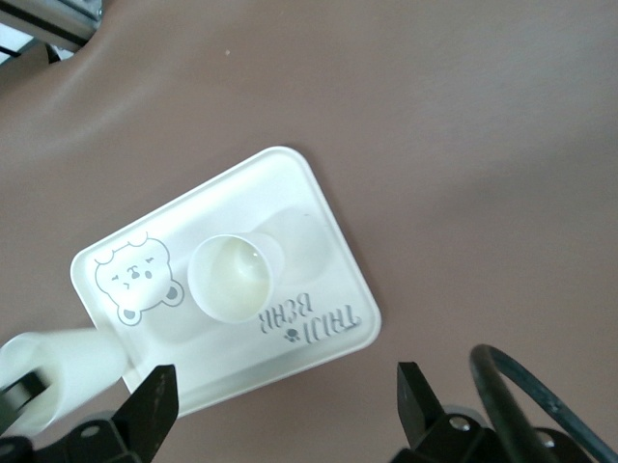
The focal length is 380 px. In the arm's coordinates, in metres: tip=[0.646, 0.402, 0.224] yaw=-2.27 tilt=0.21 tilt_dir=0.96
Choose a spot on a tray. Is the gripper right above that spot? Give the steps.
Tray: at (319, 241)
Where the gripper would land: (344, 262)
Gap right in the picture ≈ -0.026 m
Gap up in the picture ≈ 0.021 m
Picture right, in the arm's axes = (cos(yaw), sin(yaw)) = (cos(-2.27), sin(-2.27)) = (-0.644, -0.765)
Picture up, in the arm's axes = (-sin(yaw), cos(yaw)) = (0.765, -0.644)
Move = gap right × picture right + gap up × picture up = -0.026 × (-0.644, -0.765) + 0.021 × (0.765, -0.644) = (0.033, 0.006) m
Target = tip + move = (0.646, 0.402) + (0.033, 0.006) = (0.679, 0.408) m
Length of the move = √(0.033² + 0.006²) = 0.034 m
Lined up (within 0.02 m)? 0.034 ≥ 0.02, so no
